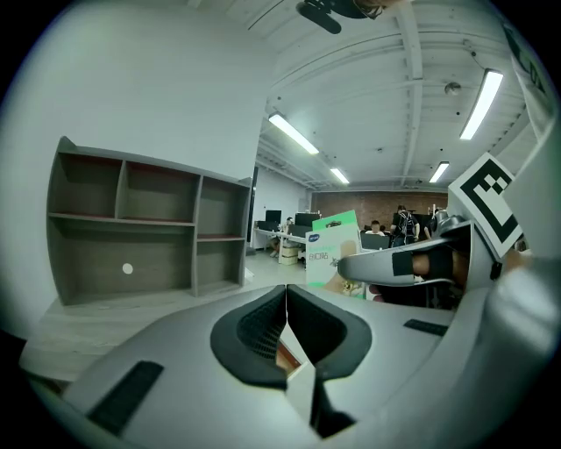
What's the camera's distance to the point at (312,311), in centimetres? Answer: The depth is 7.4cm.
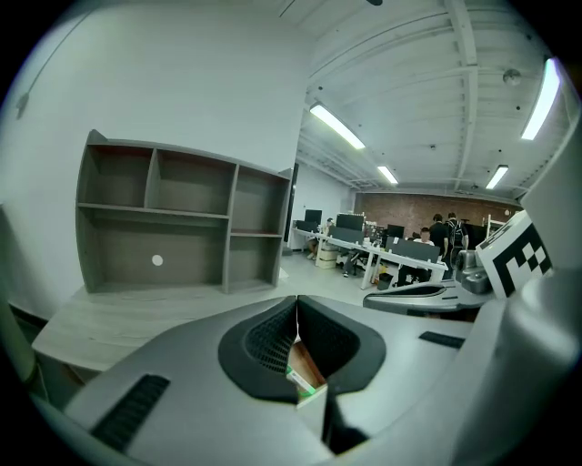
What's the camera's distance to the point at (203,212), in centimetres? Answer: The depth is 51.4cm.
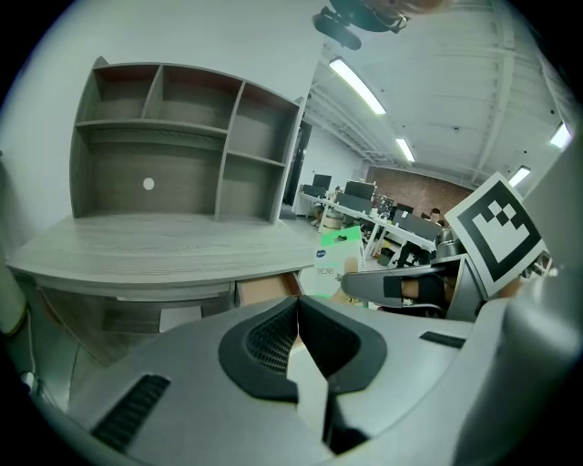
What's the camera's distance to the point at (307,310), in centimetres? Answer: The depth is 9.1cm.
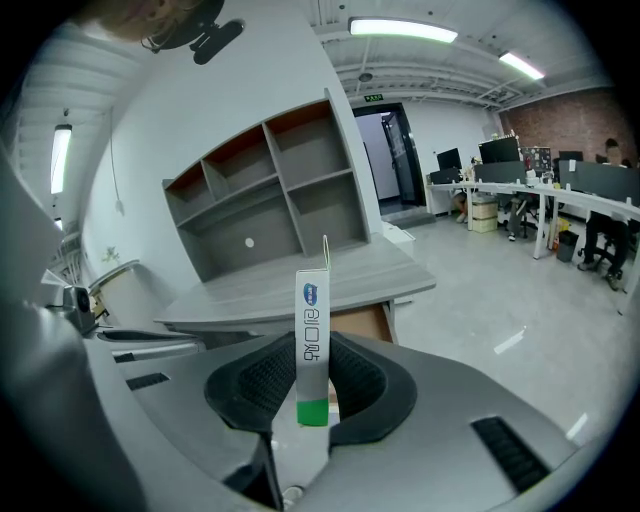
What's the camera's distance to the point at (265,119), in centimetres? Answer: The depth is 39.9cm.
